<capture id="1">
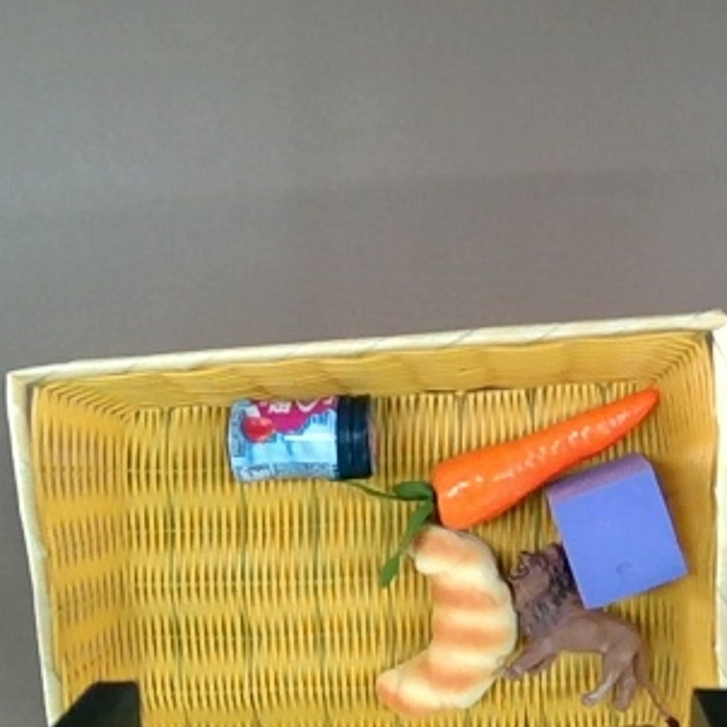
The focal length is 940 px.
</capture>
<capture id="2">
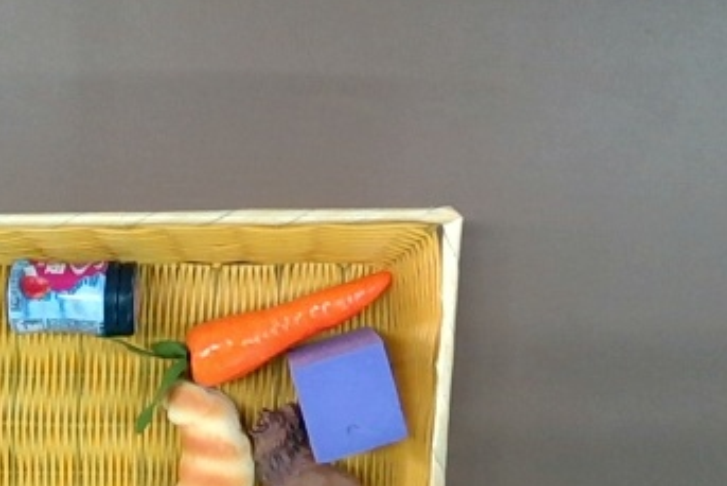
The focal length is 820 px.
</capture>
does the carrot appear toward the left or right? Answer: Left.
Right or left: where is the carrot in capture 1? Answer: Right.
